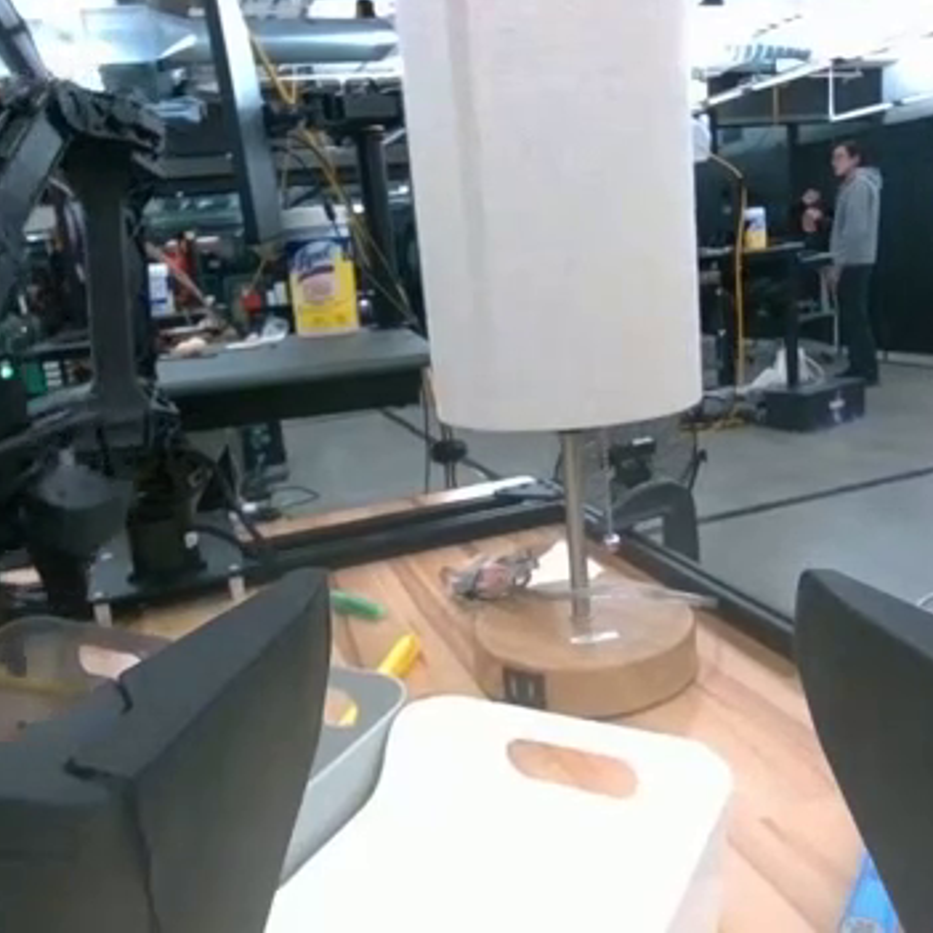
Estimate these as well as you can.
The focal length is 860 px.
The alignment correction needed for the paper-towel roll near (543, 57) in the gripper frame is 15 millimeters to the right and 91 millimeters up.
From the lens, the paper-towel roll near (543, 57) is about 388 millimeters away.
